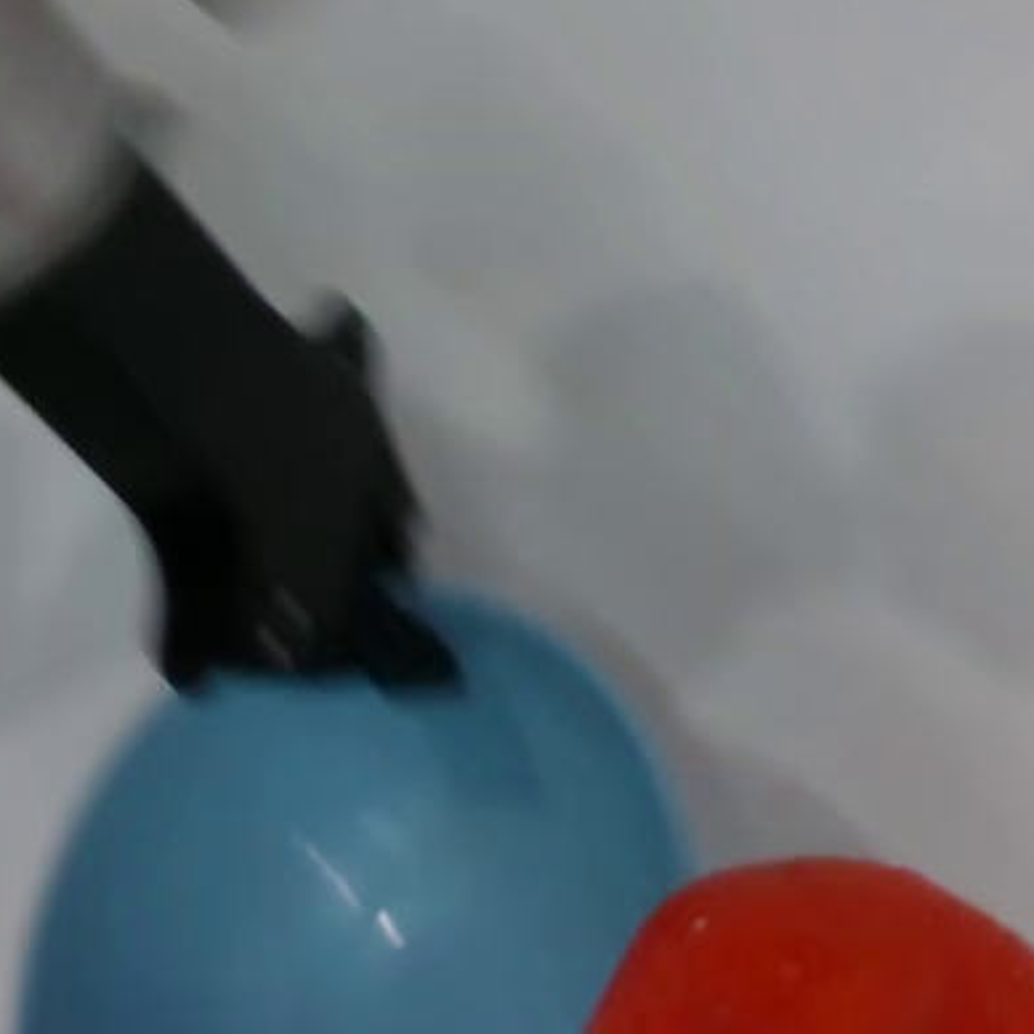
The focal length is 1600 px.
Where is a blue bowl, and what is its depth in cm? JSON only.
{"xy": [344, 859], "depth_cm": 38.2}
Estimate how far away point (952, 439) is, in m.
0.424
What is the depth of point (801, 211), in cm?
47.8
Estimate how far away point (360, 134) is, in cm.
54.7
